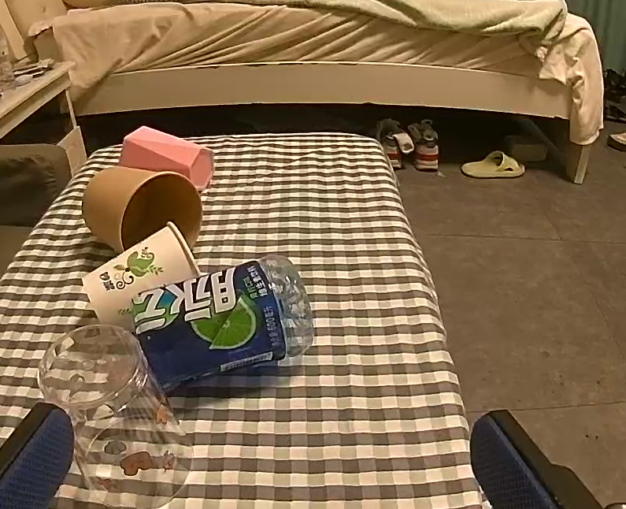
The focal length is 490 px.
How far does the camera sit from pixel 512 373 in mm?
956

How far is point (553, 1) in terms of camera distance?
4.203 ft

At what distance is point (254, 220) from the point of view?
0.480m

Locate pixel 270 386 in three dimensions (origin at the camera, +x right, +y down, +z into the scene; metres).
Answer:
(-0.028, 0.089, 0.319)

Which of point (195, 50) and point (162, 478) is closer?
point (162, 478)

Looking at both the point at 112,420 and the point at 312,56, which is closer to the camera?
the point at 112,420

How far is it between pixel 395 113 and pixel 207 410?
1.596 metres

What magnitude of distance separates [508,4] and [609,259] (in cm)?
83.7

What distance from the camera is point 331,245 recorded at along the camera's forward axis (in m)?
0.447

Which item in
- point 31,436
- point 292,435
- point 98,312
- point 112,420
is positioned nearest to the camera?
point 31,436

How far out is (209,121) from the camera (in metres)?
1.782

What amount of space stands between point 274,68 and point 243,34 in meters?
0.148

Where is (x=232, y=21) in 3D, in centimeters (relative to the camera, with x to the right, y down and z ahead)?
(-23.7, -72.3, 137.0)

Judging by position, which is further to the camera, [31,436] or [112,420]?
[112,420]

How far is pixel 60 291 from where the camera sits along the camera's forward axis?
0.391m

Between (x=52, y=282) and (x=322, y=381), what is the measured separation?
10.44 inches

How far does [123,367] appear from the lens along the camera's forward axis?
0.215 meters

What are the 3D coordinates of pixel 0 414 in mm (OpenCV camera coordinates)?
(-222, 114, 282)

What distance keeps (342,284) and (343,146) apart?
26.9 centimetres

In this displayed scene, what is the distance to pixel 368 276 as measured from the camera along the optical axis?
411mm

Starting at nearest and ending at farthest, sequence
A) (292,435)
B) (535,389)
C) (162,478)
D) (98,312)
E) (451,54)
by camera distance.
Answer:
1. (162,478)
2. (292,435)
3. (98,312)
4. (535,389)
5. (451,54)

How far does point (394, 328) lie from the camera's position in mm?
362

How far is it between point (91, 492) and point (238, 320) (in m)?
0.143
